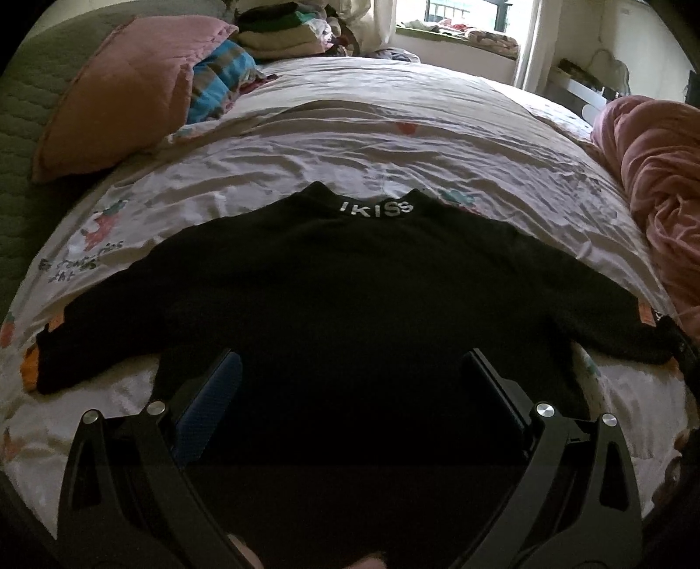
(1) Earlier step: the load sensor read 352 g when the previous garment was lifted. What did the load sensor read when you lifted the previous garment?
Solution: The load sensor read 352 g.
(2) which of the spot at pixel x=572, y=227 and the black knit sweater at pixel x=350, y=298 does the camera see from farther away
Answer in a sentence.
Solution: As for the spot at pixel x=572, y=227 and the black knit sweater at pixel x=350, y=298, the farther away is the spot at pixel x=572, y=227.
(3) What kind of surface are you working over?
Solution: A bed with a patterned sheet
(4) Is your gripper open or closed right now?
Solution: The gripper is open, with its two jaws spread wide apart.
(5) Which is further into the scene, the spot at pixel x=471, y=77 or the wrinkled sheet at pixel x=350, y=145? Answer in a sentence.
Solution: Of the two, the spot at pixel x=471, y=77 and the wrinkled sheet at pixel x=350, y=145, the farther is the spot at pixel x=471, y=77.
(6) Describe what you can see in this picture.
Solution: A black long-sleeved top with lettering on its collar and orange patches at the sleeve ends lies spread out on a bed, with pink bedding on either side, a pile of folded fabric and a window behind, and your gripper's jaws in front.
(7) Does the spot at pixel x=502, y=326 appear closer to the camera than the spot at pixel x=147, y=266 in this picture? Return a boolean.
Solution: True
